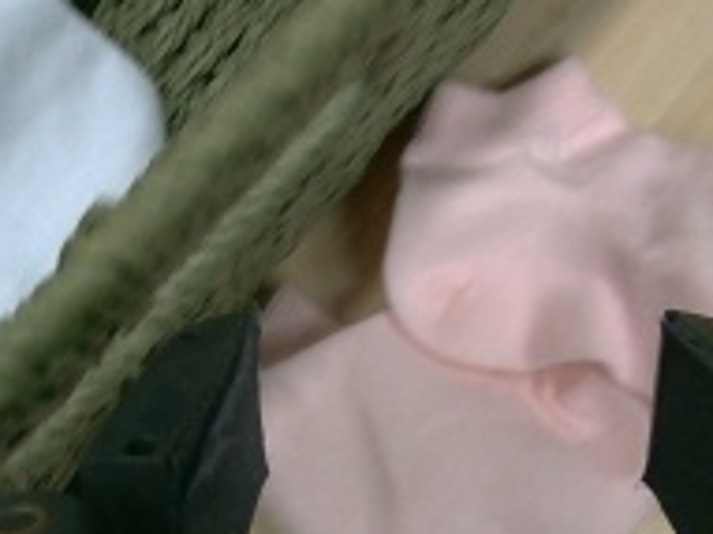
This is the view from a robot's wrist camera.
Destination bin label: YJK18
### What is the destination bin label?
The destination bin label is YJK18.

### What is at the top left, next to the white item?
It is a green woven basket with a rope-like rim.

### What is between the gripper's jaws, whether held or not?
Pale pink fabric

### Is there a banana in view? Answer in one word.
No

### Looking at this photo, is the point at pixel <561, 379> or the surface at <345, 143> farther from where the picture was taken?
As for the point at pixel <561, 379> and the surface at <345, 143>, the farther away is the point at pixel <561, 379>.

